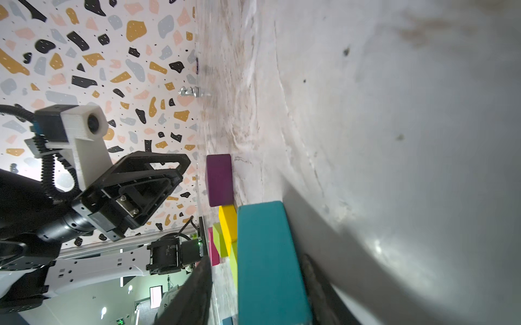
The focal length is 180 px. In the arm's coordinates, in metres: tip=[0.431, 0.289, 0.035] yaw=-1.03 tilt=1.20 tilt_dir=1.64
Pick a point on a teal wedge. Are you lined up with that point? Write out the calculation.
Teal wedge: at (265, 239)
Where the gripper would land, going straight down: (295, 256)
Offset right in the picture ≈ 0.001 m
Offset up in the picture ≈ 0.012 m
Picture right, in the arm's axes = (cos(yaw), sin(yaw)) = (cos(-1.03), sin(-1.03)) = (0.515, -0.857)
Picture up, in the arm's axes = (-sin(yaw), cos(yaw)) = (0.857, 0.515)
Move = offset right × picture right + offset up × picture up = 0.001 × (0.515, -0.857) + 0.012 × (0.857, 0.515) = (0.011, 0.005) m
New position = tip + move = (0.431, 0.289) + (0.011, 0.005) = (0.442, 0.294) m
Distance to move = √(0.011² + 0.005²) = 0.012 m
Lined up (within 0.02 m)? 0.012 < 0.02, so yes
